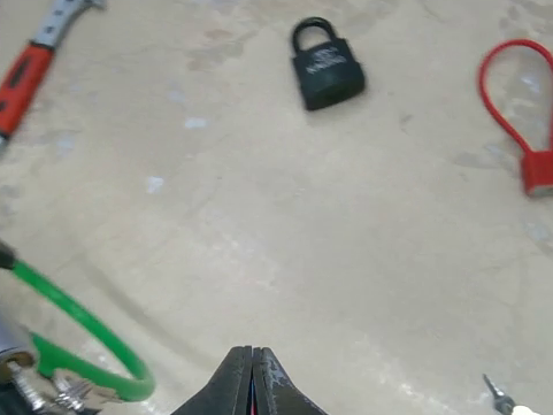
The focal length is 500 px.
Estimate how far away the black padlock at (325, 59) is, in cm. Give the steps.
Physical size: about 5.0 cm
Edge pixels: (294, 68), (350, 52)
Apparent size = sqrt((350 - 294)^2 + (68 - 52)^2) = 58 px
Distance from the camera = focal length * physical size / apparent size = 500 * 5.0 / 58 = 43.1 cm
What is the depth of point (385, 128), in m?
0.435
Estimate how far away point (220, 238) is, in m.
0.440
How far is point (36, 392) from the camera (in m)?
0.147
